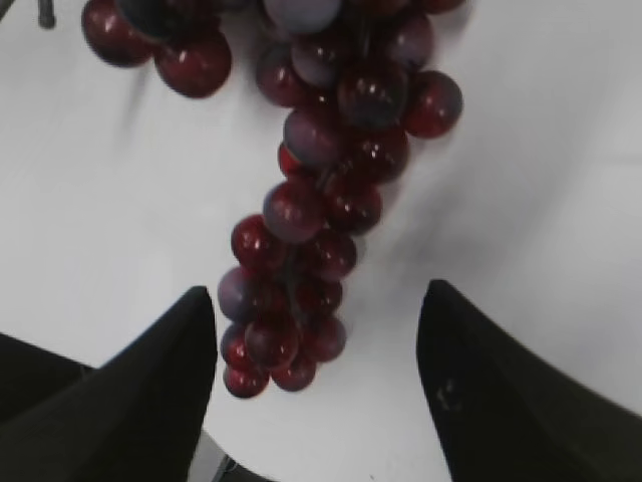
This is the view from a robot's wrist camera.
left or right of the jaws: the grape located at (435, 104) right
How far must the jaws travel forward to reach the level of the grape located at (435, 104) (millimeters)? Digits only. 29
